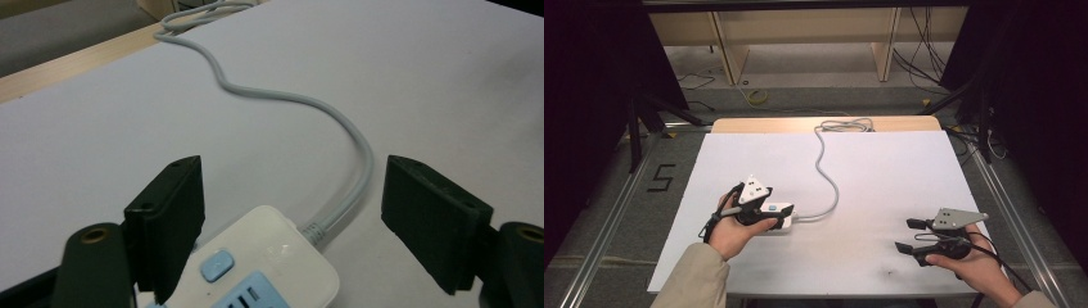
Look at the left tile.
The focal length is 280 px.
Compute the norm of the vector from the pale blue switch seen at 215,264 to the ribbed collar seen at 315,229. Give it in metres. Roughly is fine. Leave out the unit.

0.07

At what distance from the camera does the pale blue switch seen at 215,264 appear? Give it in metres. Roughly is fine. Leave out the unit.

0.16

